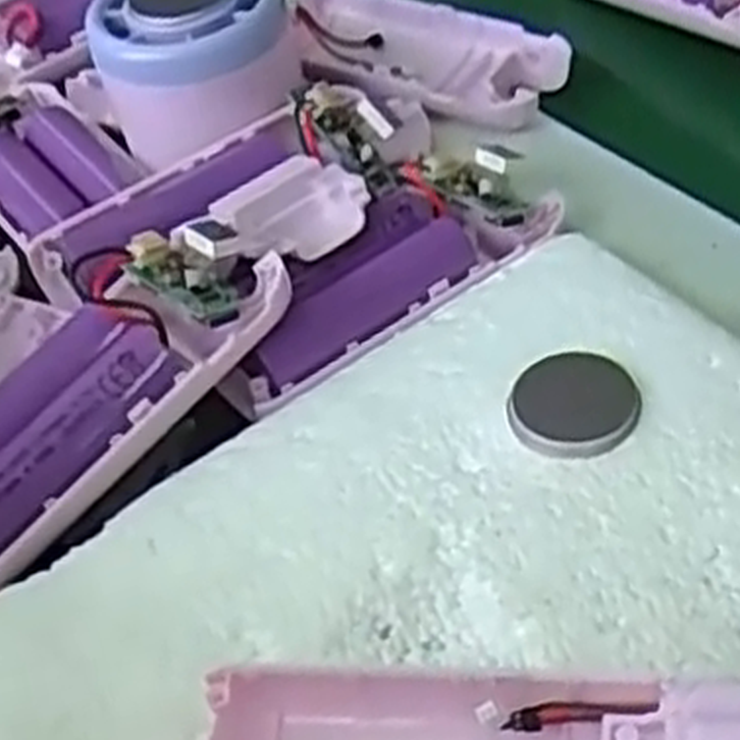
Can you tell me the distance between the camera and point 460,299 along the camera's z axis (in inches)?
12.57

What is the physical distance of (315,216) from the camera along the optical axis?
33.4 centimetres

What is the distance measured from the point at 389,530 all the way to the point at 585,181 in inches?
5.53

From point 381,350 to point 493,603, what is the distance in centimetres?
8.1

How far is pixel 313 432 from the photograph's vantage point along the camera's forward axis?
0.971 feet

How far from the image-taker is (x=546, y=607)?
0.25 m

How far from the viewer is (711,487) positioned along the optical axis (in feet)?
0.86

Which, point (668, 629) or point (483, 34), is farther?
point (483, 34)

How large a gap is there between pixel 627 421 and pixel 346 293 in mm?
82

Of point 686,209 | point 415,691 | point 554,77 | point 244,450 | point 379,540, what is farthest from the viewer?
point 554,77

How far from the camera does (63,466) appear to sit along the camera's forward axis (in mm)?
282

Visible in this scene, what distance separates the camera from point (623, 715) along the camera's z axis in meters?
0.20

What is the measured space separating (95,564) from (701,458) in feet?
0.45

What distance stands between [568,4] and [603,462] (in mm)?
241

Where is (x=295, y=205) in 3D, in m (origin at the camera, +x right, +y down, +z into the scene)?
(-0.019, -0.043, 0.335)

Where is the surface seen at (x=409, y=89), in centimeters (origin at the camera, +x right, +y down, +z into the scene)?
(1.3, -8.7, 39.4)

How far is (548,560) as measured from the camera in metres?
0.26

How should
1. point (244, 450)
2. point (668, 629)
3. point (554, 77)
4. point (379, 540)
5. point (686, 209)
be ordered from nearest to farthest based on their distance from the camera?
point (668, 629), point (379, 540), point (244, 450), point (686, 209), point (554, 77)

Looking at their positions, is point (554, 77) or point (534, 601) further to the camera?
point (554, 77)

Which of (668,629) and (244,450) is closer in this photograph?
(668,629)

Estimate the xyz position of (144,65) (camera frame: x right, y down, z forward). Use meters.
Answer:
(-0.060, -0.081, 0.349)

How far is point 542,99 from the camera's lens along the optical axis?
0.38m
